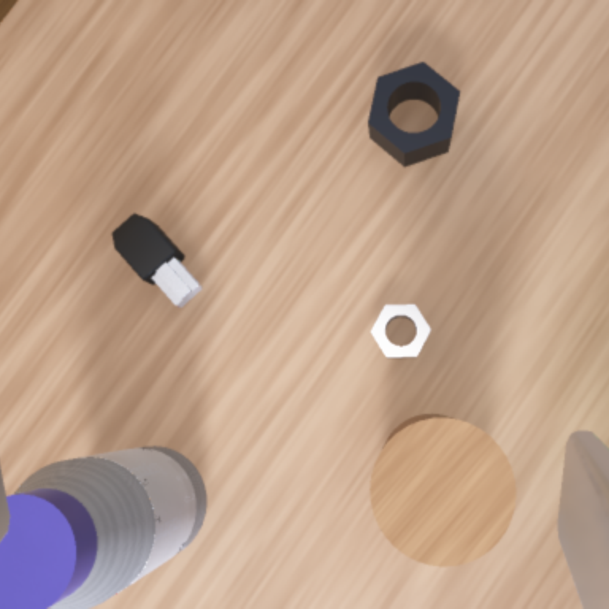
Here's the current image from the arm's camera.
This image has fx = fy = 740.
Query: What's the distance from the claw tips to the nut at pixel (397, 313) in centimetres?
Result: 18.3
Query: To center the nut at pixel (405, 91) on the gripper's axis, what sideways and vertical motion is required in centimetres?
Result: 2.3 right and 3.4 up
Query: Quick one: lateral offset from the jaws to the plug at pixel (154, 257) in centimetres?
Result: 7.2 left
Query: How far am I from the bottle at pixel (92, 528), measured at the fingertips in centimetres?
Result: 12.2
